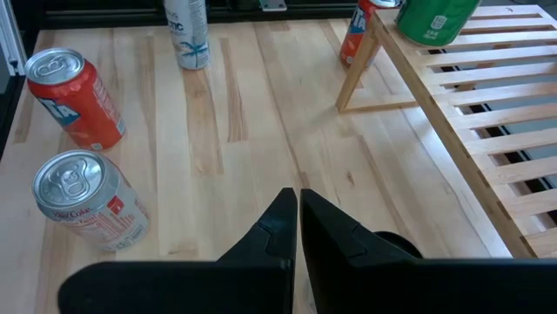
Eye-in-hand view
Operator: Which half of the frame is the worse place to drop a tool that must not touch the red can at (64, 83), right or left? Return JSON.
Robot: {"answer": "left"}
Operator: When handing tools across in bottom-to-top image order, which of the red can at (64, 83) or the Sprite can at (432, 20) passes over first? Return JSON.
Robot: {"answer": "the red can"}
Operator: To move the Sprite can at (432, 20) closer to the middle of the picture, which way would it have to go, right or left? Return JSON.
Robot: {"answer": "left"}
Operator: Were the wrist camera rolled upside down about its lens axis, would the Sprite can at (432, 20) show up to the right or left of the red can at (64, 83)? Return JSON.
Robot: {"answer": "left"}
